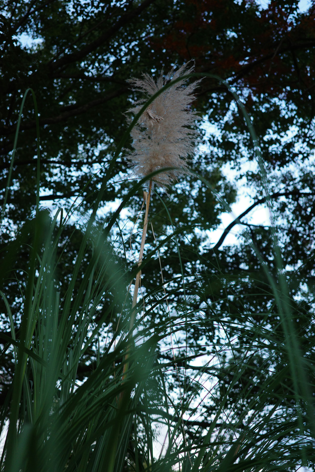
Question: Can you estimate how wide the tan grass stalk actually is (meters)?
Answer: 0.25

